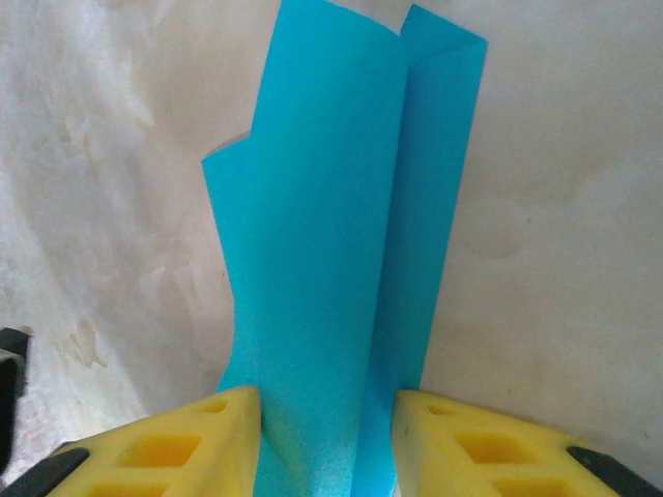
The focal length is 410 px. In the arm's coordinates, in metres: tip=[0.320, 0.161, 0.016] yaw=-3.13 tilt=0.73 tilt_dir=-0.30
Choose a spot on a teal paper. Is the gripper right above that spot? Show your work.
Teal paper: pixel (300, 192)
Spot straight below the gripper: (334, 406)
Error right in the image: about -0.009 m
Error up in the image: about 0.048 m
Image right, in the arm's axes = (cos(yaw), sin(yaw)) = (cos(-3.13), sin(-3.13)) = (-1.000, -0.012)
Image up, in the arm's axes = (-sin(yaw), cos(yaw)) = (0.012, -1.000)
Move = error right * image right + error up * image up = -0.009 * (-1.000, -0.012) + 0.048 * (0.012, -1.000) = (0.010, -0.048) m
Goal = tip + move = (0.320, 0.161) + (0.010, -0.048) = (0.330, 0.113) m
Distance to move = sqrt(0.010^2 + (-0.048)^2) = 0.049 m
Lined up (within 0.02 m)? 0.049 >= 0.02, so no
